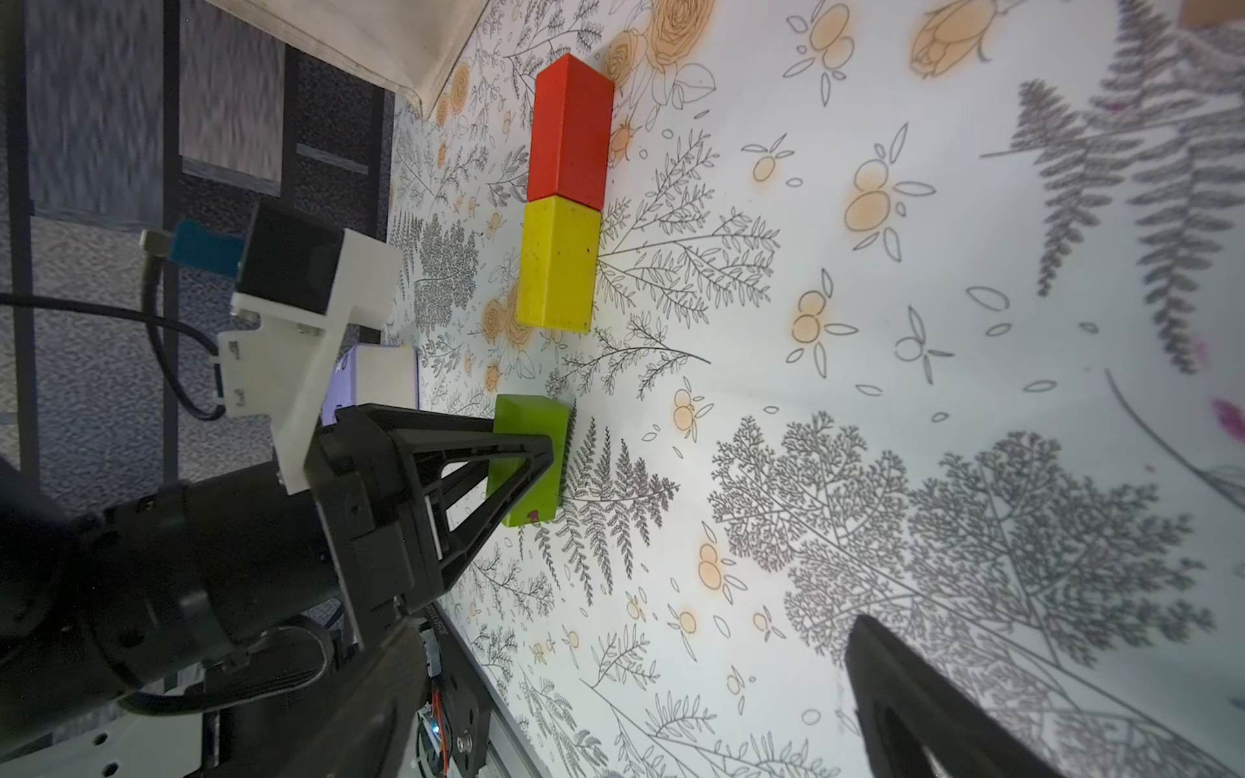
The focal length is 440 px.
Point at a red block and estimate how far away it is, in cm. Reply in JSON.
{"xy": [572, 90], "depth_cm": 20.8}
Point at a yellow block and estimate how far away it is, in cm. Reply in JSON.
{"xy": [559, 222], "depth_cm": 21.3}
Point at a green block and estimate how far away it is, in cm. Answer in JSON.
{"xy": [521, 414], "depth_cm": 22.2}
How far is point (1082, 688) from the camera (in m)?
0.099
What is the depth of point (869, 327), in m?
0.133
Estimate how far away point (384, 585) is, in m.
0.153
